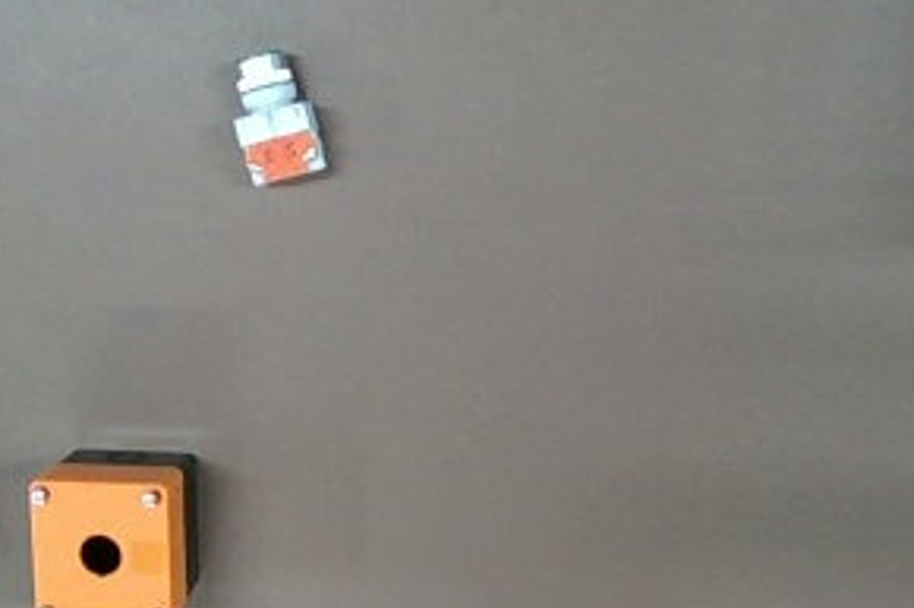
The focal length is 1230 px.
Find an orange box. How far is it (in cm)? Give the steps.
Position in the image: (111, 511)
Opposite edges: (33, 540), (196, 540)
Size in the image = 196 - 33 = 163 px
Physical size ~ 8.3 cm
Distance = focal length * physical size / size in the image = 1230 * 8.3 / 163 = 62.6 cm
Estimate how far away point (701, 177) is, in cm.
62.7
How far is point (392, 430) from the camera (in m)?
0.665
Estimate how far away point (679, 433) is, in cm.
65.5
